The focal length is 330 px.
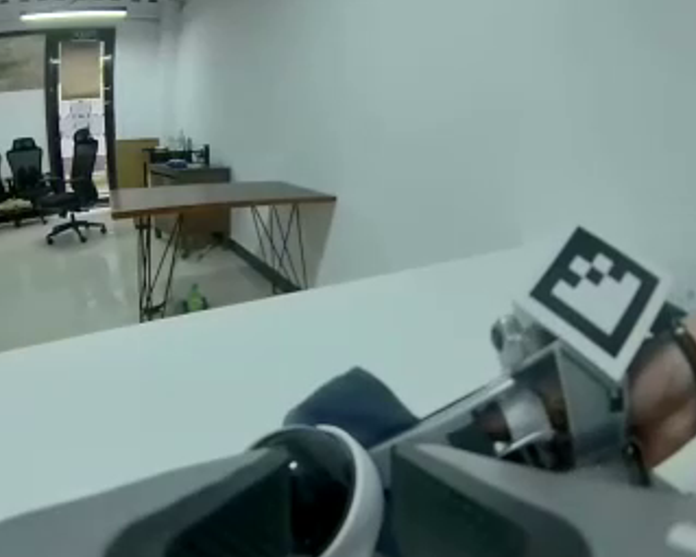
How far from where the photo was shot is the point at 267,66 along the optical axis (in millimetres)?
1885

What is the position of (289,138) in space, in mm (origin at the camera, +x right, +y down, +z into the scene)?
(-334, -813, 1812)

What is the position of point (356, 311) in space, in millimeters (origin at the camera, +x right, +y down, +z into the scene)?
(13, 47, 467)

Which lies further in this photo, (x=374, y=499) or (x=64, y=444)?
(x=64, y=444)

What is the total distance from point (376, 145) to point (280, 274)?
1.087 m

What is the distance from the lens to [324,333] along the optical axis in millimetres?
404

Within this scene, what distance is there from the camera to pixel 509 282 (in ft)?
2.071

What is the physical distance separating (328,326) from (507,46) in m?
1.032

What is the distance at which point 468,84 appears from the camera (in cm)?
98.6

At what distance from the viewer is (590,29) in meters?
0.660

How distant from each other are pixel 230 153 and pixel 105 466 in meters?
2.657

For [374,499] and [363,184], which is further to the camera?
[363,184]

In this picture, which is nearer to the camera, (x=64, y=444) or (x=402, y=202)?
(x=64, y=444)

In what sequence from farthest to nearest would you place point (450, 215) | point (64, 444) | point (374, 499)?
point (450, 215)
point (64, 444)
point (374, 499)

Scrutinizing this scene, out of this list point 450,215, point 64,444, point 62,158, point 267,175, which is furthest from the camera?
point 62,158

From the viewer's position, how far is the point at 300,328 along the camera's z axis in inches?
16.09

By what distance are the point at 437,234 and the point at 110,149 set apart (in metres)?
4.572

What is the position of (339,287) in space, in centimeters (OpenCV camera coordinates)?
(-1.4, 1.4, 53.9)

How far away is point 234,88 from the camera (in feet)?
7.457

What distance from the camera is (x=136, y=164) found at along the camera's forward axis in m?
3.683

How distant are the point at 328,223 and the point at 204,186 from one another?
68.4cm

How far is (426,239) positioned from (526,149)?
0.475 meters

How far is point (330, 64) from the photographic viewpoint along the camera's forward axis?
4.790 ft
